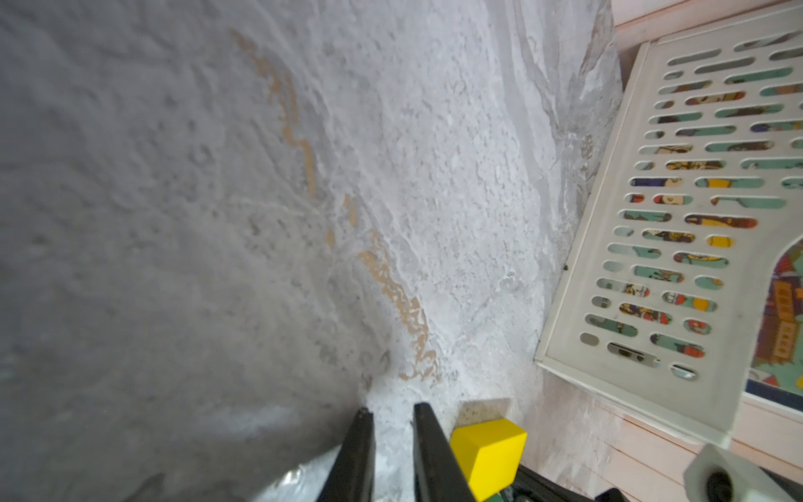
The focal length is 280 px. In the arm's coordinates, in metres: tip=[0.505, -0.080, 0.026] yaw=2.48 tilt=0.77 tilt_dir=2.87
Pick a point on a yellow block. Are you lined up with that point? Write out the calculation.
Yellow block: pixel (486, 445)
Spot straight below the gripper: (377, 401)
Gap right in the picture ≈ 0.053 m
Gap up in the picture ≈ -0.040 m
Picture right, in the arm's axes = (cos(yaw), sin(yaw)) = (cos(2.48), sin(2.48)) = (-0.789, 0.614)
Picture up, in the arm's axes = (-sin(yaw), cos(yaw)) = (-0.614, -0.789)
Move = gap right × picture right + gap up × picture up = 0.053 × (-0.789, 0.614) + (-0.040) × (-0.614, -0.789) = (-0.017, 0.064) m
Goal = tip + move = (0.505, -0.080) + (-0.017, 0.064) = (0.488, -0.016) m
Length of the move = √((-0.017)² + 0.064²) = 0.066 m
Lined up (within 0.02 m)? 0.066 ≥ 0.02, so no
